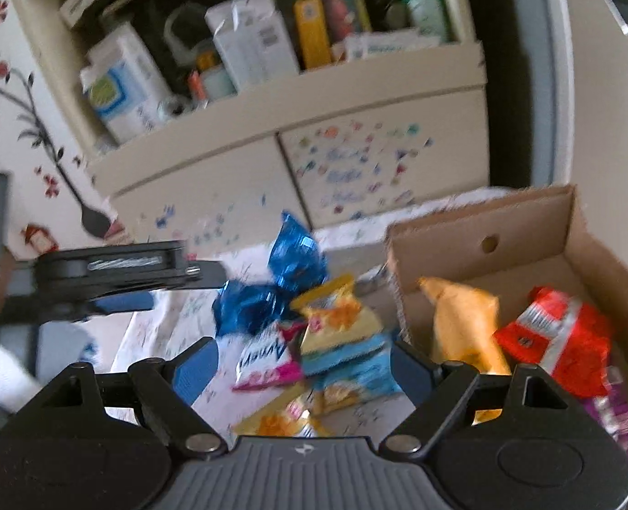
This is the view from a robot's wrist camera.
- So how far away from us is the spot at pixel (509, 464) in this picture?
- 4.4 centimeters
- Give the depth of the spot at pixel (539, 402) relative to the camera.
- 6.7 centimeters
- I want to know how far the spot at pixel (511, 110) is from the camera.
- 41.1 centimeters
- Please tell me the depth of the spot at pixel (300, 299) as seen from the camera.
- 33.4 centimeters
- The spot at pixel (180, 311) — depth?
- 41.5 centimeters
